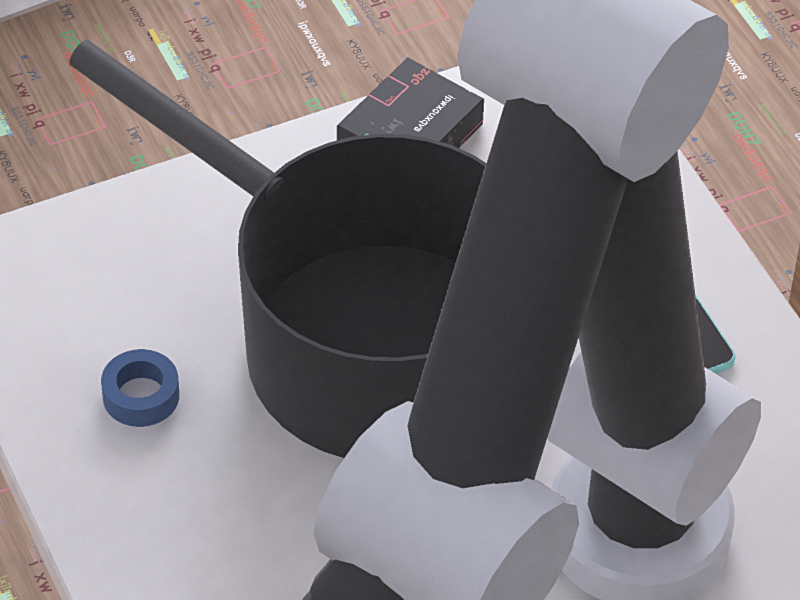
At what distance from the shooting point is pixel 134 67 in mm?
3176

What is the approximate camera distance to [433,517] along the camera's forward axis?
4.752 feet

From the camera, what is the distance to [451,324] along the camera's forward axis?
1457mm

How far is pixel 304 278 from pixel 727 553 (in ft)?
1.21

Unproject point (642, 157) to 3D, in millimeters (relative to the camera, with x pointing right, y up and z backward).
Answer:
(120, 71, -1442)

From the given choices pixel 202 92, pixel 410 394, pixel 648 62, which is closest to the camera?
pixel 648 62

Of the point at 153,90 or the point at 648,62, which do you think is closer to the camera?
the point at 648,62

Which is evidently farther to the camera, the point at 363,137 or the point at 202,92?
the point at 202,92

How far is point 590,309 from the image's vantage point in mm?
1642

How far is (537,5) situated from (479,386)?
0.626 ft

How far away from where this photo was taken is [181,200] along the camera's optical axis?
2.11m

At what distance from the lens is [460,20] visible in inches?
127.17

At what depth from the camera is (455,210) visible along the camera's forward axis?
2.04 meters

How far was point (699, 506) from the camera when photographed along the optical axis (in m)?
1.83

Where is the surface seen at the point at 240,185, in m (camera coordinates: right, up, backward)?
(-0.109, 0.078, -1.981)

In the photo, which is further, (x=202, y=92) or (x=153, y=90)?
(x=202, y=92)

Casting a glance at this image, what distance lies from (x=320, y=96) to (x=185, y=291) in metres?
1.12

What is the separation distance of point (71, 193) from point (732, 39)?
1.28 metres

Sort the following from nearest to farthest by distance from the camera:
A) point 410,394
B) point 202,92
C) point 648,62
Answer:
point 648,62 → point 410,394 → point 202,92

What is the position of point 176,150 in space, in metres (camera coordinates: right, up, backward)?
(-0.238, 0.159, -3.098)

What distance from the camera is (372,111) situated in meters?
2.13

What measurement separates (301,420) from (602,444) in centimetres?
24.4

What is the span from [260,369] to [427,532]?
0.53 metres
